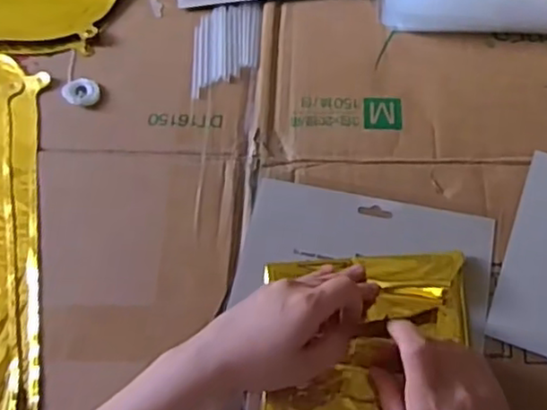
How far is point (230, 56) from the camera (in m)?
0.61
